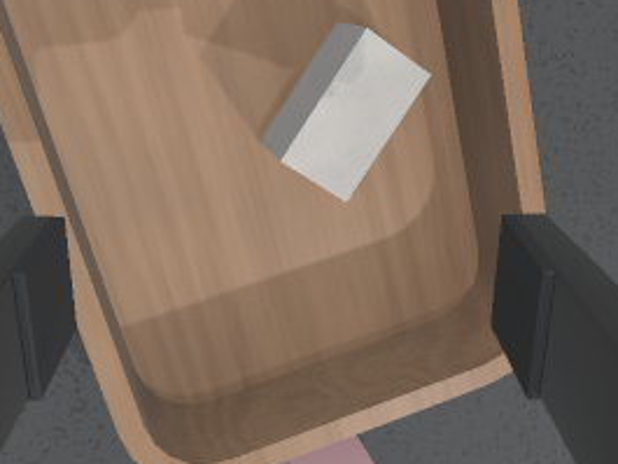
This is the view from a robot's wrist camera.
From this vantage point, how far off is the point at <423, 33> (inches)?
10
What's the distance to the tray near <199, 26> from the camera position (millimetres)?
229
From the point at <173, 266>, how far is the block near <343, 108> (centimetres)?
8
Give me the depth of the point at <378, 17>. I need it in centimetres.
24
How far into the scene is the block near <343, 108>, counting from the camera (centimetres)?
22
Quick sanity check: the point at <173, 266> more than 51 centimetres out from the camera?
No
